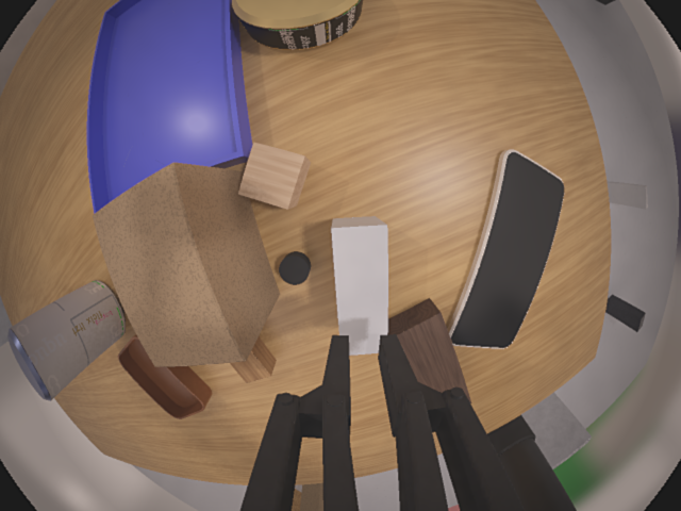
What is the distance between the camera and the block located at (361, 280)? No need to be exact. 12 centimetres
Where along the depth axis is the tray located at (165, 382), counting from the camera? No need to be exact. 19 centimetres
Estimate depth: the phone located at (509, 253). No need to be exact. 15 centimetres
